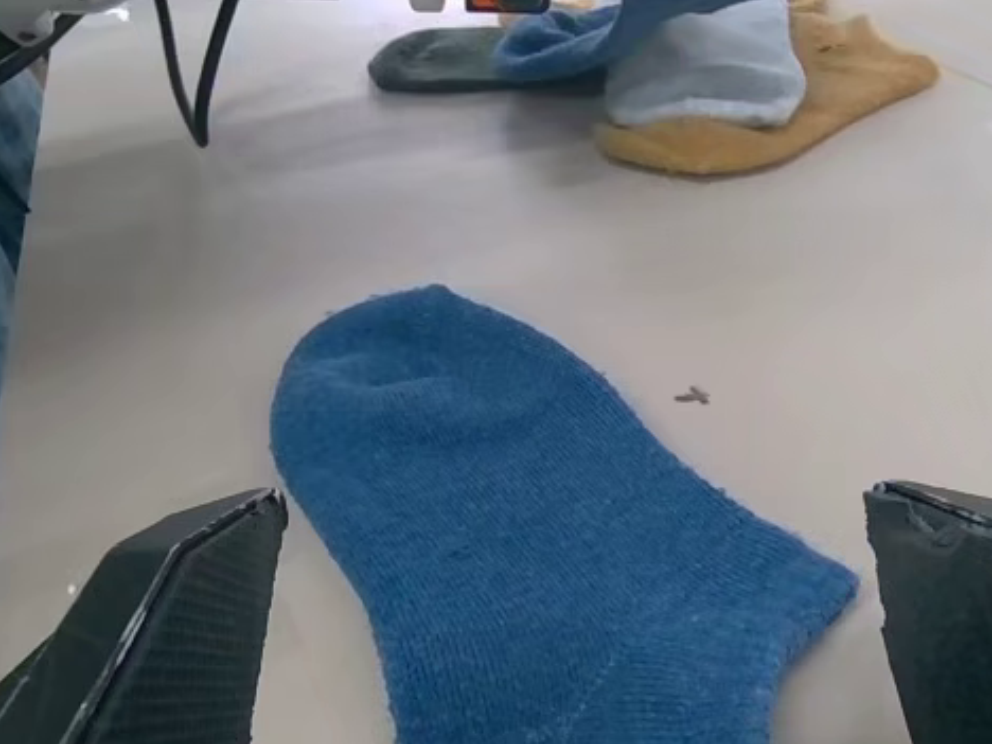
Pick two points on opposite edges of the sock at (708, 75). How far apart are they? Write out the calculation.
Physical size: about 7.8 cm
Edges: (606, 99), (796, 55)
Size in the image = sqrt((796 - 606)^2 + (99 - 55)^2) = 195 px
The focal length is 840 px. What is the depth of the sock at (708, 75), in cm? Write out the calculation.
Depth = focal length * physical size / size in the image = 840 * 7.8 / 195 = 33.6 cm
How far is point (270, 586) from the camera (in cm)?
9.7
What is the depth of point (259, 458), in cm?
21.2
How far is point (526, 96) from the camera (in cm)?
36.7
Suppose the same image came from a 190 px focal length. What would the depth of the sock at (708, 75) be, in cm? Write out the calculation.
Depth = focal length * physical size / size in the image = 190 * 7.8 / 195 = 7.6 cm
